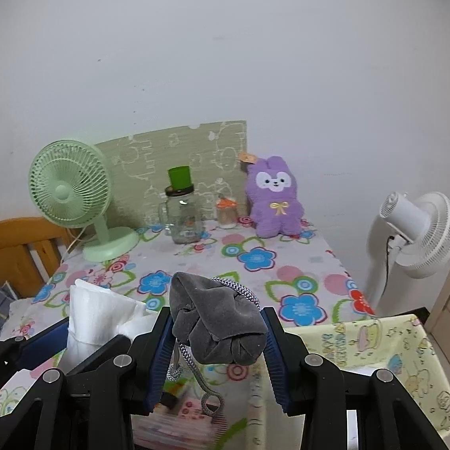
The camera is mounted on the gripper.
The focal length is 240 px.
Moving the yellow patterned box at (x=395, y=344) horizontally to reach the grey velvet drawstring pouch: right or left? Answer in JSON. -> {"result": "left"}
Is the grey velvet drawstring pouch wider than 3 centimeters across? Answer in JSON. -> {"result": true}
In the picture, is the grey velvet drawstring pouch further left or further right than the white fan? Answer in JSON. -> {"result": "left"}
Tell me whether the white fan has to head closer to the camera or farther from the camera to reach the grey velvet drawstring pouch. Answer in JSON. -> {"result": "closer"}
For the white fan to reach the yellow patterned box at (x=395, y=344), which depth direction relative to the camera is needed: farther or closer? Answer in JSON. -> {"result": "closer"}
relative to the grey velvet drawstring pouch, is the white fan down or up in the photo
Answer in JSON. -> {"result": "up"}
